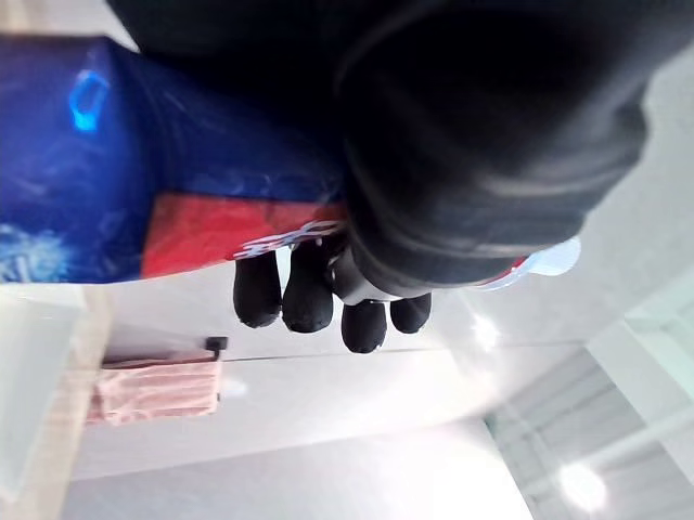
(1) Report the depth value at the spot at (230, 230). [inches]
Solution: 3.1
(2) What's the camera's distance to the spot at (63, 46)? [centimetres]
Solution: 4.9
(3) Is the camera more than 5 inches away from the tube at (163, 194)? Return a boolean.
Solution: false
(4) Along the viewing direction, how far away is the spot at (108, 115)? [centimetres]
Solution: 5.3
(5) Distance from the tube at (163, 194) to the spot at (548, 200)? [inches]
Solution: 3.1
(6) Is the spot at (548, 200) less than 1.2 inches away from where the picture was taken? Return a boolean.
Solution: false
